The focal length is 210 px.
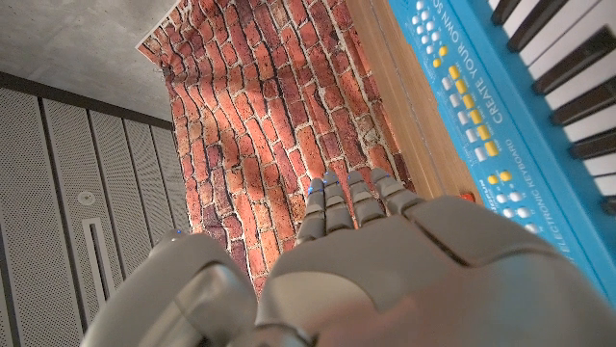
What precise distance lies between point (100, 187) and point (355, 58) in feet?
4.93

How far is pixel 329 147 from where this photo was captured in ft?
2.41

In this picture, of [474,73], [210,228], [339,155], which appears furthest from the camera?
[210,228]

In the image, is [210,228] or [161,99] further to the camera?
[161,99]

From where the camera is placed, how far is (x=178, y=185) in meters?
1.74

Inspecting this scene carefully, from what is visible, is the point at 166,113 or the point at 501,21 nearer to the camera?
the point at 501,21

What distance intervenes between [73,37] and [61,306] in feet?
3.68

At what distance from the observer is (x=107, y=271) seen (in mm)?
1136

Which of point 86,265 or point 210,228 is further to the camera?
point 86,265

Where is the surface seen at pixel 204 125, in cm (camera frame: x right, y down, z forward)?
(-44.1, -21.8, 95.5)

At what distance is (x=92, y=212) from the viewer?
3.821 feet

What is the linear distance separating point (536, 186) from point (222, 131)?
0.95 meters

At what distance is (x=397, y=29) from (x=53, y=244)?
5.082ft

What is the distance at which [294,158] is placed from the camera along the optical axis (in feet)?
2.54

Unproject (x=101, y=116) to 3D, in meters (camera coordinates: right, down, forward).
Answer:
(-1.293, -0.370, 1.371)

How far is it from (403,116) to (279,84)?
0.49m

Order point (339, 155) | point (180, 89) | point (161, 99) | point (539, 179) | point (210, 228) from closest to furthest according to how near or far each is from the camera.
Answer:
point (539, 179) < point (339, 155) < point (210, 228) < point (180, 89) < point (161, 99)

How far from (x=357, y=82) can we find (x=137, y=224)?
149.0 cm

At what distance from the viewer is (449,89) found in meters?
0.19

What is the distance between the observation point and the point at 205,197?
0.85m

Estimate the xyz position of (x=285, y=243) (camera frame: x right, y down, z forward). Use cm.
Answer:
(-6.5, 21.4, 77.5)

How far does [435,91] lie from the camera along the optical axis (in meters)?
0.21

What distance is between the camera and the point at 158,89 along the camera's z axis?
1.47 metres
